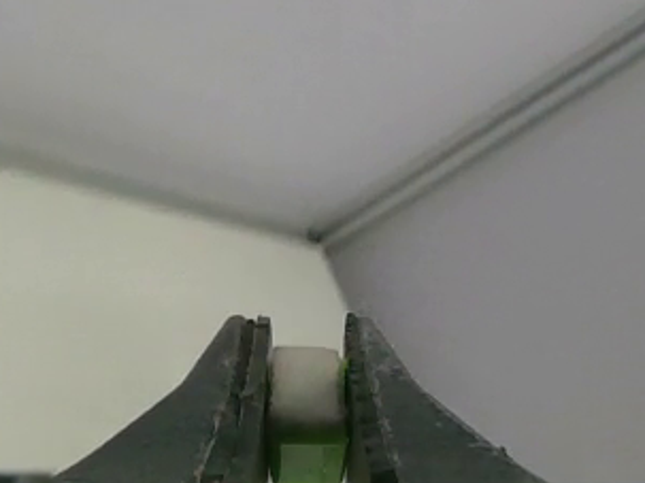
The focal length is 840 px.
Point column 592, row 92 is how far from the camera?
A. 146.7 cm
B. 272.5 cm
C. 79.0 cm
C
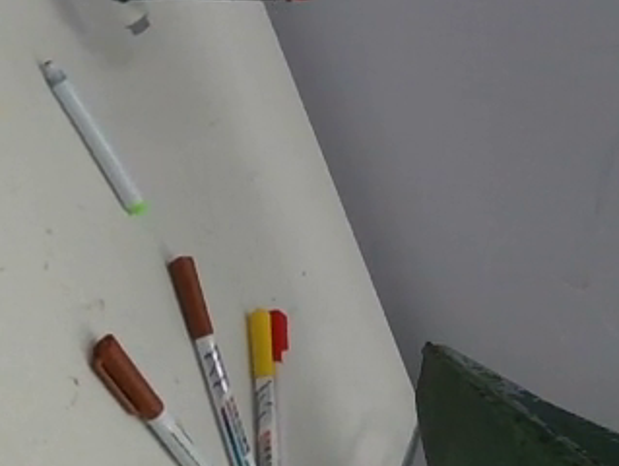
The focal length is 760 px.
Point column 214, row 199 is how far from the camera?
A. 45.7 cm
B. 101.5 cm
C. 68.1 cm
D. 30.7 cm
A
